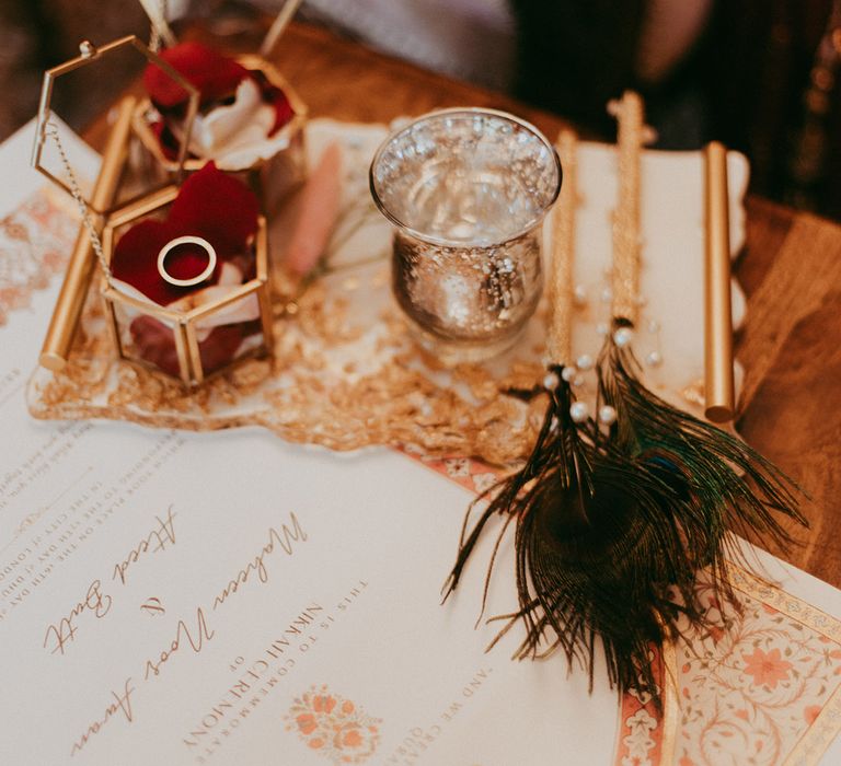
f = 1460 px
- Is the gold geometric glass ring box located at (161,246) less than 0.3 m from the camera?
- no
- Need depth of pixel (240,525) from the camera. Use m.
- 0.481 m
- What depth would a depth sensor at the camera report for the hexagonal glass ring box located at (187,320), in m?
- 0.465 m
- Based on this photo, what's the distance between the hexagonal glass ring box located at (187,320) and the gold geometric glass ring box located at (161,246), in m?
- 0.030 m
- What's the depth to the mercury glass votive holder located at (467,227), in m?
- 0.503 m
- how far away is pixel (437,138) from the camera in this shot
Use m.
- 0.499 m
- Give me the depth of pixel (260,563). Use m.
- 0.472 m
